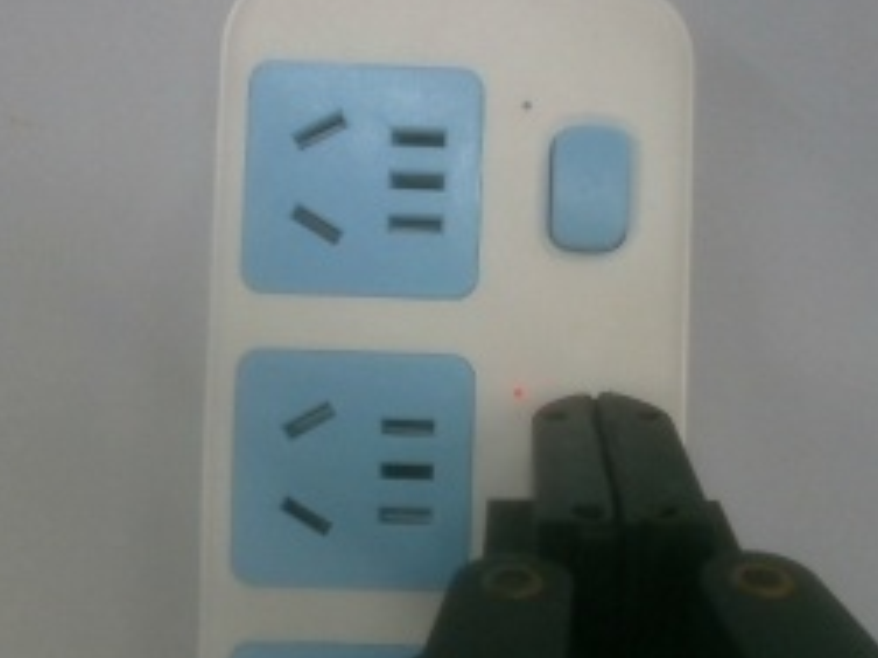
Prompt: If the robot picked up the strip, would it need to carry it left or right to reach the blue switch? Answer in JSON.
Response: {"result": "right"}

Prompt: If the small red light stays put, which way does the strip go to reach it, right or left? Answer in JSON.
Response: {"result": "right"}

Prompt: Is the blue switch broader than 3 cm? Answer in JSON.
Response: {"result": false}

Prompt: To get to the strip, does the blue switch need to travel up or down in the frame? Answer in JSON.
Response: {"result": "down"}

